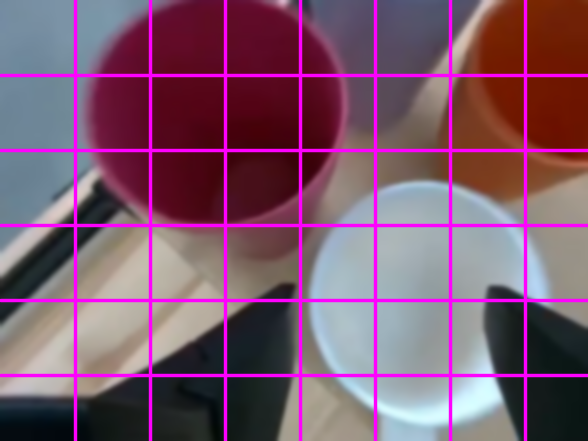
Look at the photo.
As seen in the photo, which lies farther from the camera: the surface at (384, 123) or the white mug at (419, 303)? The surface at (384, 123).
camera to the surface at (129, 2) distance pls Approximately 152.6 cm.
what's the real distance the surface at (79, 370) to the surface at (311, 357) Approximately 22.5 cm.
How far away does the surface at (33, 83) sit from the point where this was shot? Approximately 148.4 cm.
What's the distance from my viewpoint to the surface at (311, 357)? Approximately 26.6 cm.
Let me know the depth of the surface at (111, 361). Approximately 39.5 cm.
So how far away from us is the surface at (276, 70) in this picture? Approximately 17.4 cm.
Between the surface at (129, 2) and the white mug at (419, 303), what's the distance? Approximately 162.5 cm.
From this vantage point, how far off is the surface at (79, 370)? Approximately 39.5 cm.
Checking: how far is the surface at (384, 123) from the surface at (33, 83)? Approximately 150.9 cm.
